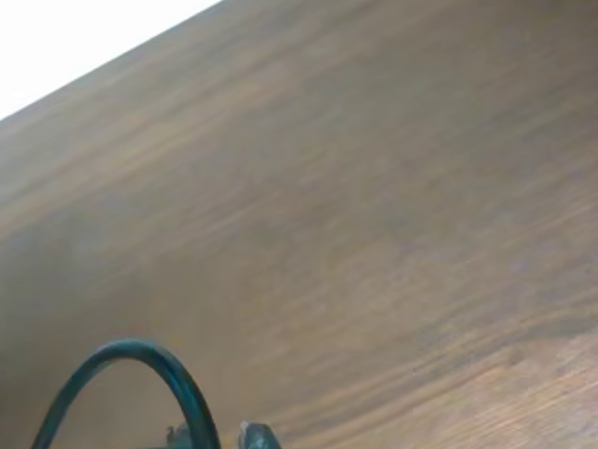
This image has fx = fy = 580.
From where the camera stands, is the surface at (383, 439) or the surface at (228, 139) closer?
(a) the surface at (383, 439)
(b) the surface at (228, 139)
a
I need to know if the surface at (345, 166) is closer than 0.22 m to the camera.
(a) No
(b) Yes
a
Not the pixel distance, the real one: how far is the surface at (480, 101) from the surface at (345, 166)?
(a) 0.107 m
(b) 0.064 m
a
